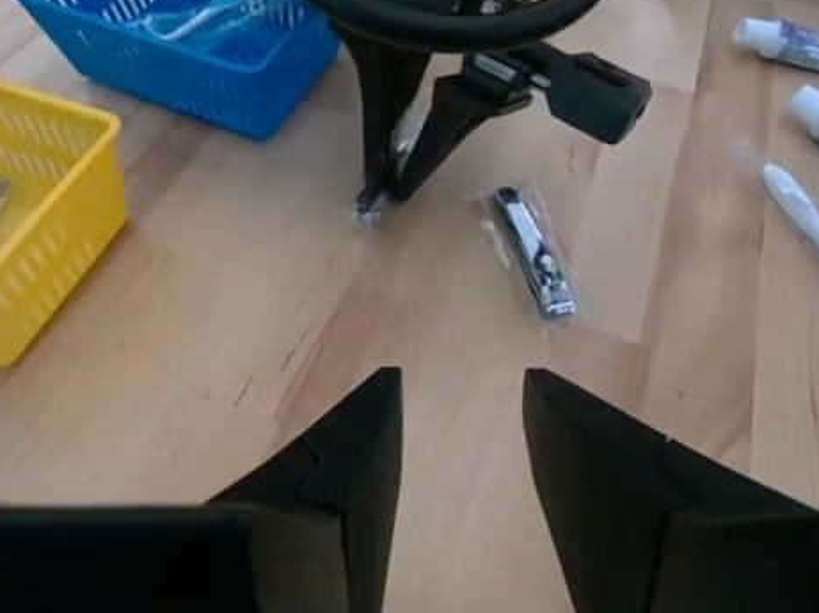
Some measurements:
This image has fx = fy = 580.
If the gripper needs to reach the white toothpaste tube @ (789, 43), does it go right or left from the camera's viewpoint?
right
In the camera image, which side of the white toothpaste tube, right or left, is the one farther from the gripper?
right
